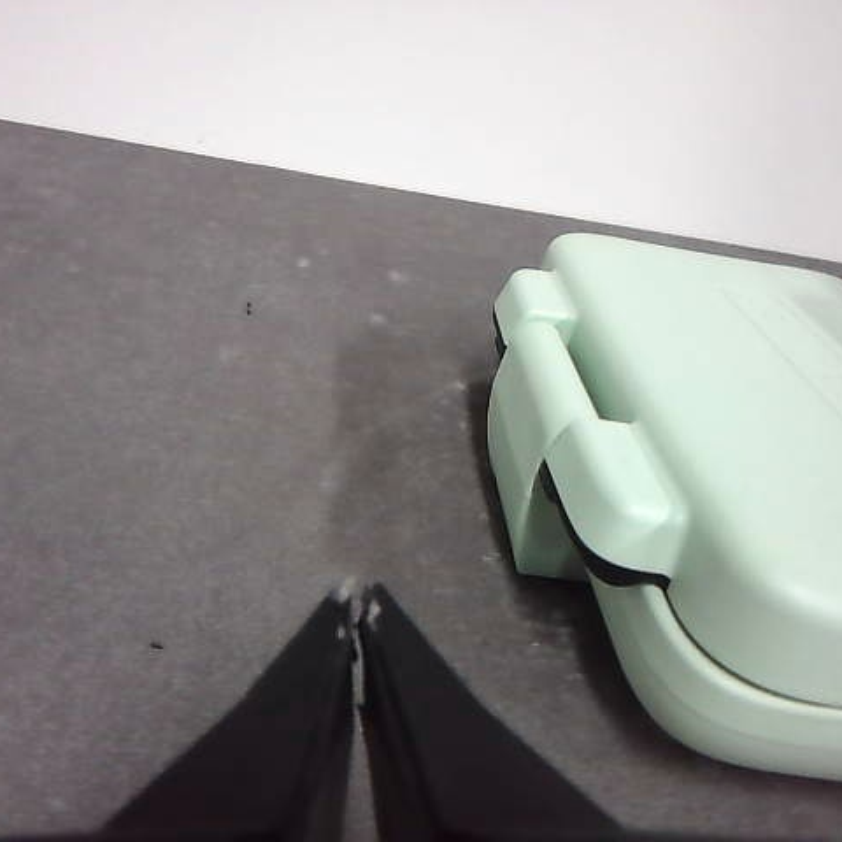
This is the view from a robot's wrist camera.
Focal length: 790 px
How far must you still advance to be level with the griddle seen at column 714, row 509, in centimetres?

8.8 centimetres or so.

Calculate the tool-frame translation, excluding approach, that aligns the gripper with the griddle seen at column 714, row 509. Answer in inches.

Move 3.7 inches right and 1.0 inches down.

